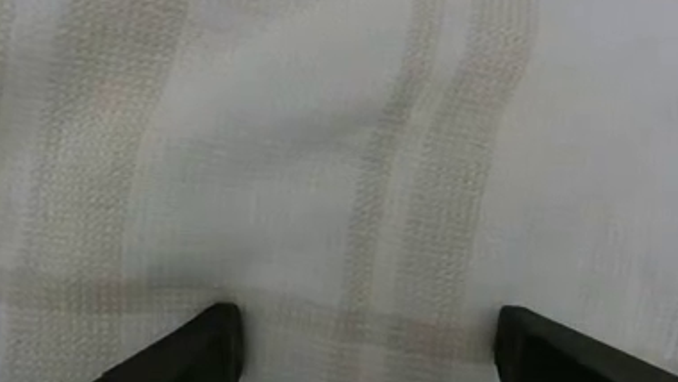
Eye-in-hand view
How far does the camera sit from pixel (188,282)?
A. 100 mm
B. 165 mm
A
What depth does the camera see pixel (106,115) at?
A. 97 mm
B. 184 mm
A
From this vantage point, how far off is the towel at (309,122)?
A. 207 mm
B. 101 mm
B
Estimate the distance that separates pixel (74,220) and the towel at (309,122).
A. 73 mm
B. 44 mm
B
